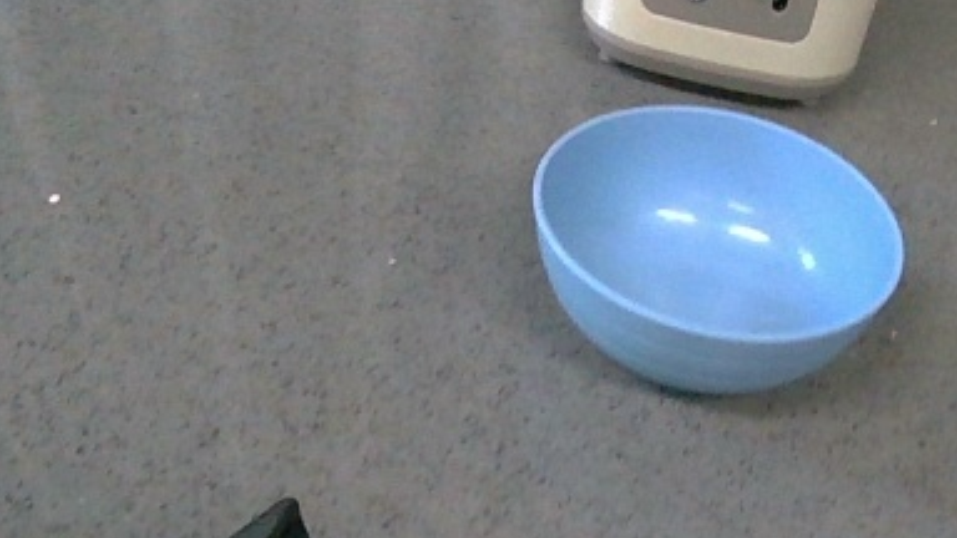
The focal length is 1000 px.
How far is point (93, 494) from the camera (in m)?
0.307
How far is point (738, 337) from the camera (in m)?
0.316
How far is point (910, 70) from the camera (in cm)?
61.7
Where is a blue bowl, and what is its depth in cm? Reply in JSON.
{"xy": [721, 252], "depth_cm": 42.6}
